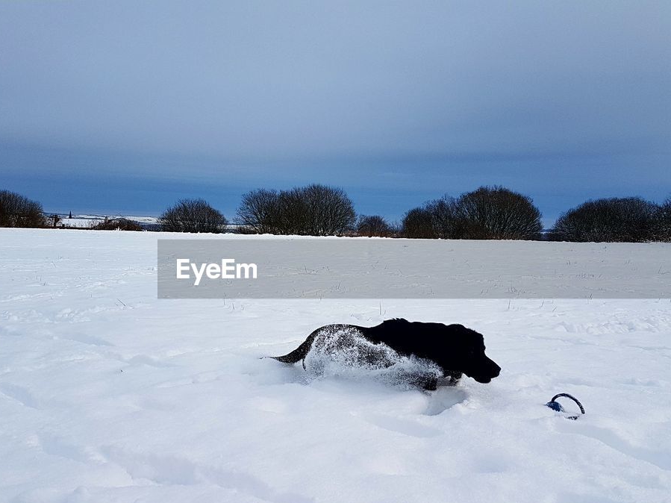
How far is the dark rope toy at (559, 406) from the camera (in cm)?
324.4
